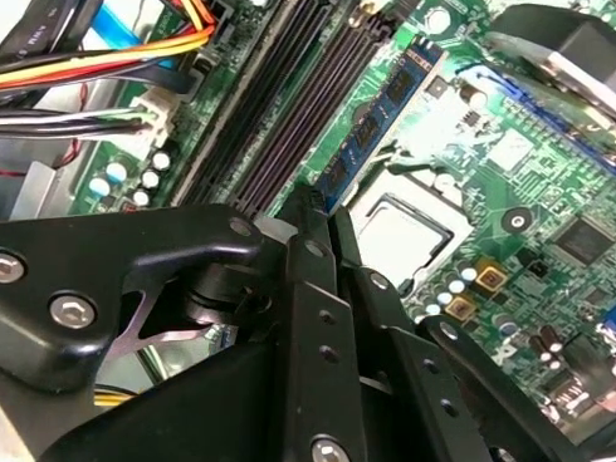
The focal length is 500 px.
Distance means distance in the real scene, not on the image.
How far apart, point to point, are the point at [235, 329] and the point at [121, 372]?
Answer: About 0.170 meters.
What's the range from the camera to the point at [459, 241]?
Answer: Approximately 0.204 meters.
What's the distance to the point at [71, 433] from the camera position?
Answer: Roughly 0.059 meters.
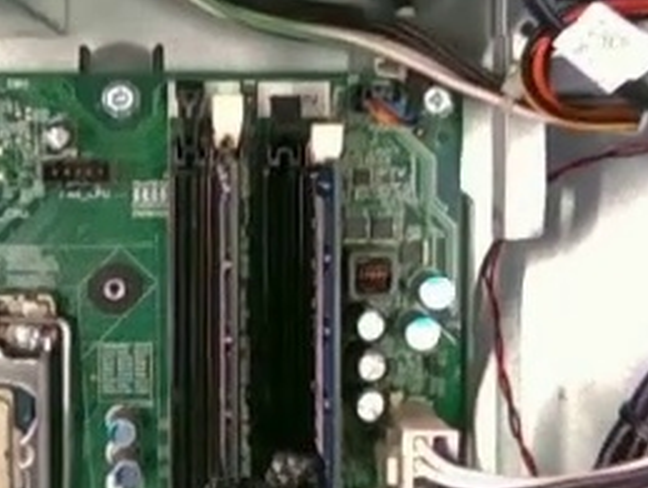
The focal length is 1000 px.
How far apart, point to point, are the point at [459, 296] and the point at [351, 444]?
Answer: About 0.042 meters.
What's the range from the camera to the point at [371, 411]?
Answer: Approximately 0.228 meters.
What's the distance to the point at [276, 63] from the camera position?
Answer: Roughly 0.233 meters.
